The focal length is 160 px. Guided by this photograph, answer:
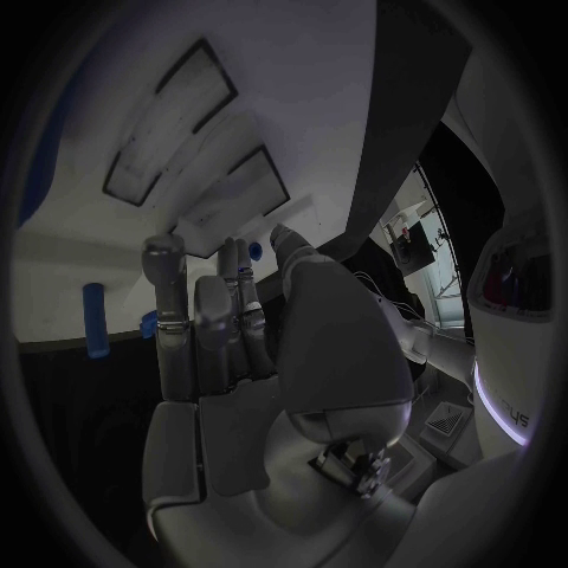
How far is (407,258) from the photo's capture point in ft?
4.081

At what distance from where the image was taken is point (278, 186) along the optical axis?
0.074 metres

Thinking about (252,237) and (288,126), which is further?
(252,237)

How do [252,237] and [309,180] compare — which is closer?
[309,180]

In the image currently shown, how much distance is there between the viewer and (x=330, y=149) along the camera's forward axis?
85 mm

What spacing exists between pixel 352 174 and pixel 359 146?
30 millimetres

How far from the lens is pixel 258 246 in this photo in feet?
0.483

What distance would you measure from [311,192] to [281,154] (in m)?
0.051

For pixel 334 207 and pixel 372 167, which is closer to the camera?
pixel 372 167

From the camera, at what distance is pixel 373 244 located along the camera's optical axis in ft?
4.063

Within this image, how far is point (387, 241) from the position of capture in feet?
4.312

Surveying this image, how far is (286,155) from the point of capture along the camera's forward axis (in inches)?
3.09

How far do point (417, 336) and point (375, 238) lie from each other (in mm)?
1175

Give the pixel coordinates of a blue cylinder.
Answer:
(95,321)

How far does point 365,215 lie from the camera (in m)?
0.232

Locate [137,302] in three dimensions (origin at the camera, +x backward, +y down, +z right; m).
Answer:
(-0.143, 0.018, -0.169)

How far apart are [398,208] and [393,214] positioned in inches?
2.96

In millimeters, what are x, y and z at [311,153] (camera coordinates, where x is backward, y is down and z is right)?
(-83, -64, 20)
